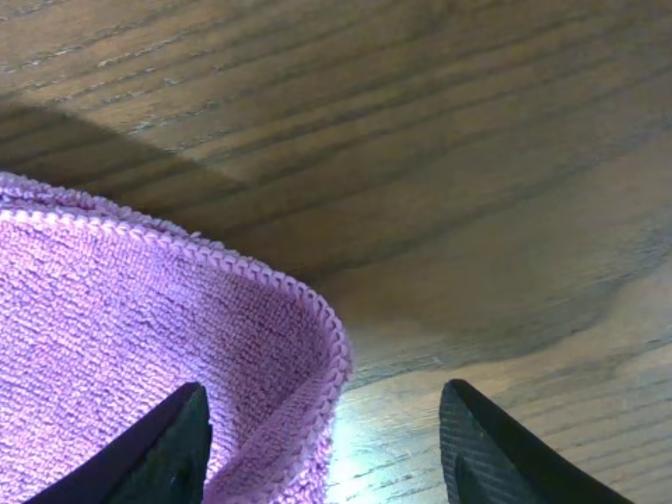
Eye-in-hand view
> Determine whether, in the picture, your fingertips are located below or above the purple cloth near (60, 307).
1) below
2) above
1)
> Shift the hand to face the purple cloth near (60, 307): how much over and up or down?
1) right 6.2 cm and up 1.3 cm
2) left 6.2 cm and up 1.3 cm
2)
